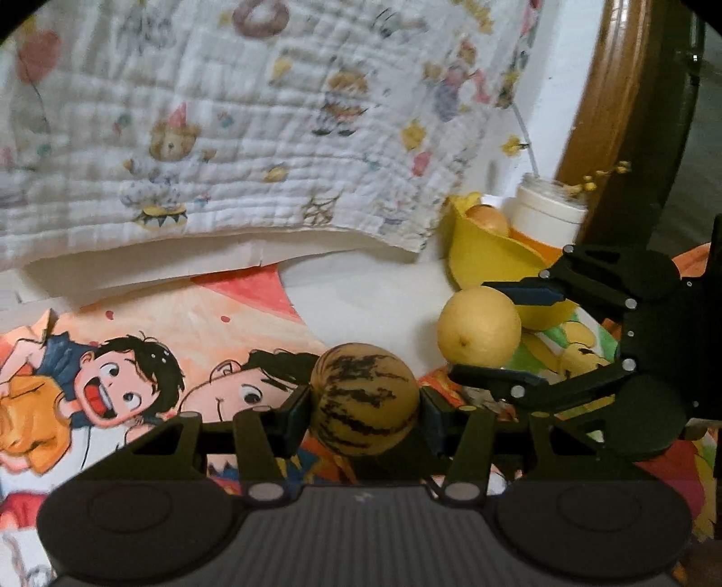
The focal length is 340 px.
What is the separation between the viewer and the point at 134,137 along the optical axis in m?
0.130

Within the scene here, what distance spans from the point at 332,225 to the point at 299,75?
12.9cm

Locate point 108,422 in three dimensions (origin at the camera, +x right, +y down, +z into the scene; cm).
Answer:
(-15.2, 6.5, 14.8)

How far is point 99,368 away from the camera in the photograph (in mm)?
171

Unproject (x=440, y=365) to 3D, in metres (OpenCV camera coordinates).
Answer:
(0.064, 0.044, 0.277)

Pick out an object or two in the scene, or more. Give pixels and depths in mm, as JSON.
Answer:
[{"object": "yellow bowl", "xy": [488, 258], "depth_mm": 318}, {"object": "white jar", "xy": [546, 210], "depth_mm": 295}, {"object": "orange-brown fruit", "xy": [488, 219], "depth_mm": 333}, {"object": "cartoon picture mat", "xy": [136, 375], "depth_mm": 181}, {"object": "plain yellow round fruit", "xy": [479, 333], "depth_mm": 182}]

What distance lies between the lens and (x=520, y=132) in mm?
415

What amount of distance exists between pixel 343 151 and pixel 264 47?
0.341 ft

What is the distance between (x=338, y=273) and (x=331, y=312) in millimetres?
61

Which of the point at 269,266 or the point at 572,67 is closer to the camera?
the point at 269,266

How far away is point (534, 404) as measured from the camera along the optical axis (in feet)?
0.490

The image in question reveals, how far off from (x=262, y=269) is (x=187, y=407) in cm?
14.3

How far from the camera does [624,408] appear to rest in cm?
11.9

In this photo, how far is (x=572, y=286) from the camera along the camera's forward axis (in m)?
0.181

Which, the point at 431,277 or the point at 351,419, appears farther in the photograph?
the point at 431,277

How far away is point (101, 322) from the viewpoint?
0.632 feet

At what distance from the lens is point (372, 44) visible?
0.188 meters

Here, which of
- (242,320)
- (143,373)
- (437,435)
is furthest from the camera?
(242,320)
